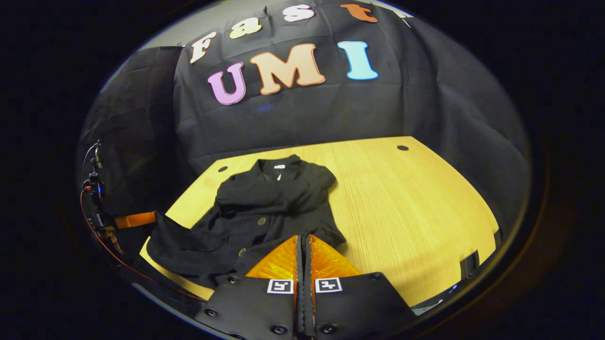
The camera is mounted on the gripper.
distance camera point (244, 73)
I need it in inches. 26.3
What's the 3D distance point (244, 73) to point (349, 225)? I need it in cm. 103.1
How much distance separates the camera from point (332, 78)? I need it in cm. 62.4
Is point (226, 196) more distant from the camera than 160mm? Yes.
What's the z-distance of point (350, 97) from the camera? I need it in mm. 665
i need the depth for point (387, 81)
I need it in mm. 538
